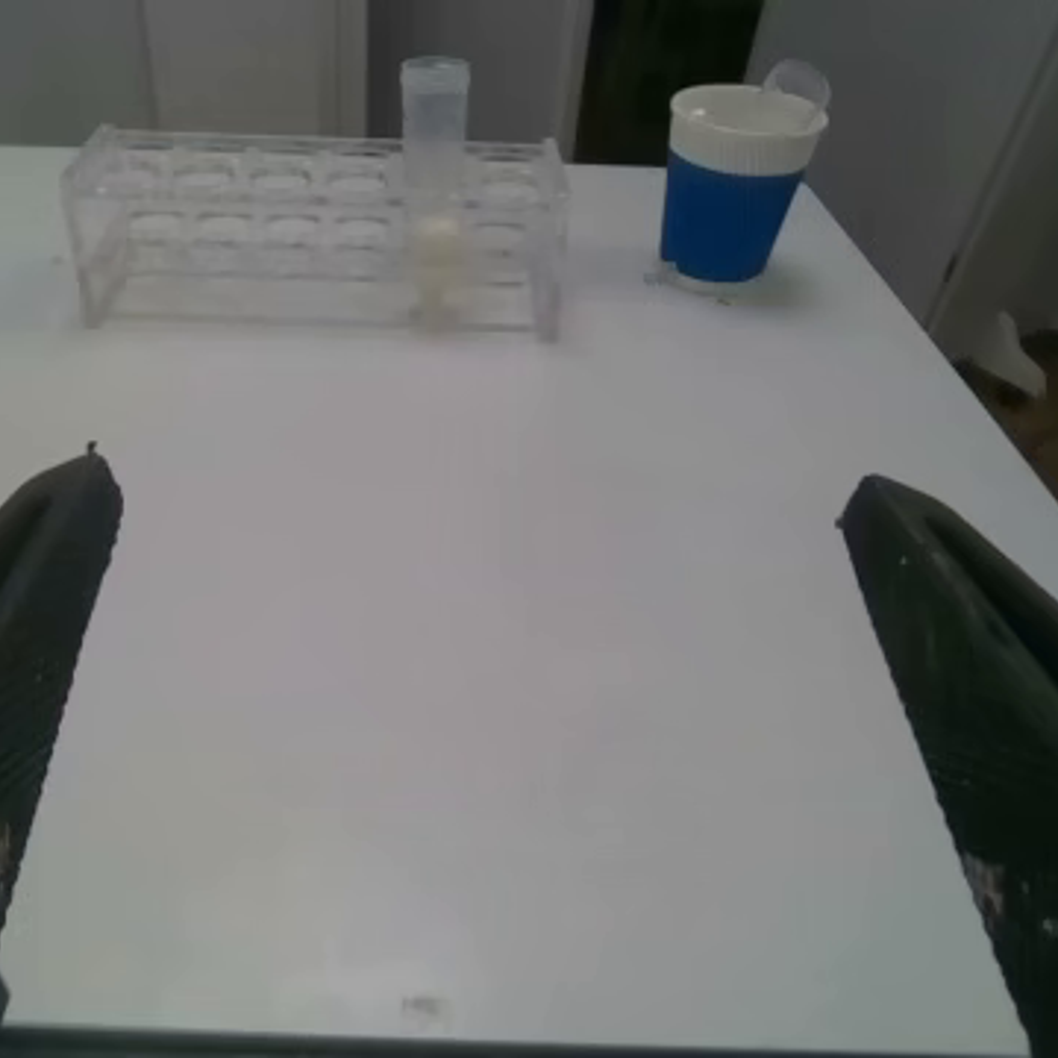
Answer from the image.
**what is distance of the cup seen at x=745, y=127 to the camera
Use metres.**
0.505 metres or so.

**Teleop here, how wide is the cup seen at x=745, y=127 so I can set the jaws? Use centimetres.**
roughly 6.4 centimetres

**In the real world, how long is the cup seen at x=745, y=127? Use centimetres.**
around 10.3 centimetres

